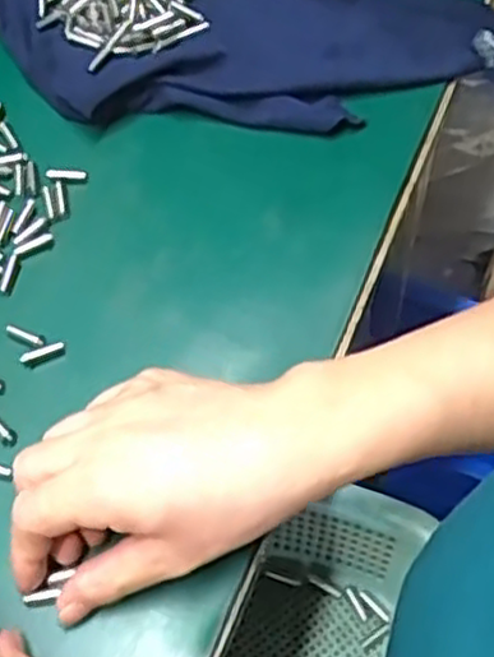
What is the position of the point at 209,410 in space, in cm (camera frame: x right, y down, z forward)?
(-1.5, 3.2, 34.5)

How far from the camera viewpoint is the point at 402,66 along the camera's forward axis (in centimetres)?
49.0

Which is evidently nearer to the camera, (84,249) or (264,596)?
(84,249)

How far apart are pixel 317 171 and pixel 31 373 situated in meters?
0.184

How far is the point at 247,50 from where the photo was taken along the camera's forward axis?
0.478 m

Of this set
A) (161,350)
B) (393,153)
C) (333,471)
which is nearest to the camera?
(333,471)

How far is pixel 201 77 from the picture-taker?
18.67 inches

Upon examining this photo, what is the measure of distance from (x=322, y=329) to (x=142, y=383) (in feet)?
0.347

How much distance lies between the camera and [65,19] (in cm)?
50.5

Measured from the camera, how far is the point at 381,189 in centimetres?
45.7

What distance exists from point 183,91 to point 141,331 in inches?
5.68

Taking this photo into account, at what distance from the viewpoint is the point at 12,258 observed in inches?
17.35

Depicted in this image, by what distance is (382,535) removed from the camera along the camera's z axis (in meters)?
0.459

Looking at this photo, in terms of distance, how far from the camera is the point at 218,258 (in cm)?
44.3

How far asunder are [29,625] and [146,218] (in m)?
0.207

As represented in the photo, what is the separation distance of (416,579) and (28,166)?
0.306 m

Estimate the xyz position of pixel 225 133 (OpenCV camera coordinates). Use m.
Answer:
(-0.012, -0.109, 0.476)

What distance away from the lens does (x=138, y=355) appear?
41.8cm

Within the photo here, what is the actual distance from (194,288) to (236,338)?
0.036 metres

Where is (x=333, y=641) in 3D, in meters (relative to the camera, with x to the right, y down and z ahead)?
(0.048, 0.173, 0.489)

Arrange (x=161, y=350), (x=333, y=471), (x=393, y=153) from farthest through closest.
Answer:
1. (x=393, y=153)
2. (x=161, y=350)
3. (x=333, y=471)

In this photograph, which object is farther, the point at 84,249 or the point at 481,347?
the point at 84,249

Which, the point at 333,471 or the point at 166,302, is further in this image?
the point at 166,302
